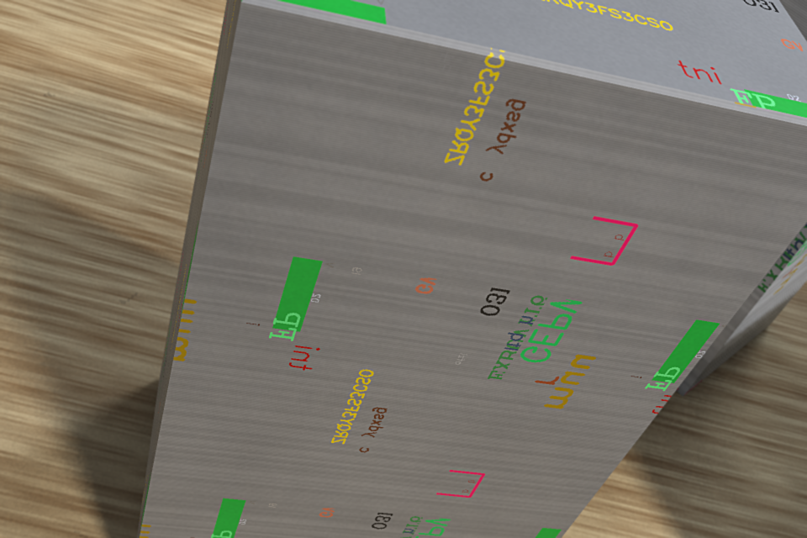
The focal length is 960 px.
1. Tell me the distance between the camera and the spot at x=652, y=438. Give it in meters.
0.298 metres
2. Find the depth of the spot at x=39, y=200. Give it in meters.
0.295 metres
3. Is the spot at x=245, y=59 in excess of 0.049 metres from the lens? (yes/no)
yes
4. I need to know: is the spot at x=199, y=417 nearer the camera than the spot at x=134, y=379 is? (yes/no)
yes
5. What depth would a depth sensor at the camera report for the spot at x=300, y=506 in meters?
0.198 metres
